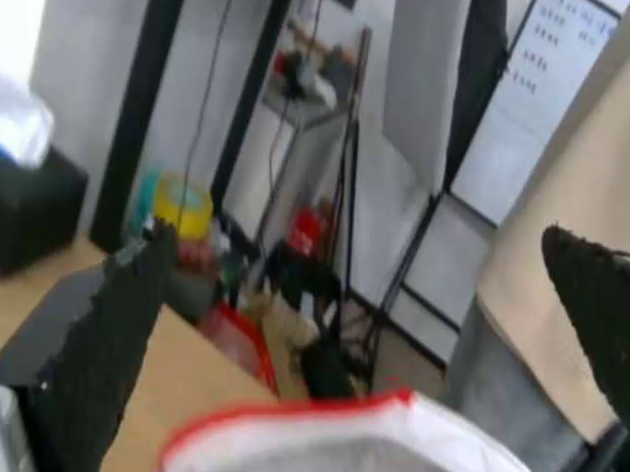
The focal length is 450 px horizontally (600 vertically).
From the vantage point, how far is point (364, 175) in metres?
2.689

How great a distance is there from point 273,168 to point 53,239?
114.1cm

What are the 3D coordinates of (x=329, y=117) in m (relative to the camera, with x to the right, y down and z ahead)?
(0.069, -0.411, 2.079)

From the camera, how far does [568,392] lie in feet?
2.381

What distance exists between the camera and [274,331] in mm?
2060

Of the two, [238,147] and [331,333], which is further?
[331,333]

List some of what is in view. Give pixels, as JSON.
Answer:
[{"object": "takeout bag", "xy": [325, 463]}]

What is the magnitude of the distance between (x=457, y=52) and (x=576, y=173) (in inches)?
25.91

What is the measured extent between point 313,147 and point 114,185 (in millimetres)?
1306

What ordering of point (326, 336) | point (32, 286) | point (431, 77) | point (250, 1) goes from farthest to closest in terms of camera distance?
point (326, 336)
point (431, 77)
point (250, 1)
point (32, 286)

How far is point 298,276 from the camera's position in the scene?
2267 mm

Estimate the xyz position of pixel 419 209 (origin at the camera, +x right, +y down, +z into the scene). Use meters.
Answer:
(0.616, -0.116, 2.638)

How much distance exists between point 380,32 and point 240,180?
4.047 ft

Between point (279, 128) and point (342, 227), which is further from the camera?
point (342, 227)

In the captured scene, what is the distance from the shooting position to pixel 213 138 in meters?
1.254

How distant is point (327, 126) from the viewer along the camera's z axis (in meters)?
2.139

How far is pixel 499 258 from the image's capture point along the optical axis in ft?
2.625

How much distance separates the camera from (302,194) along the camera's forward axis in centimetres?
235.7
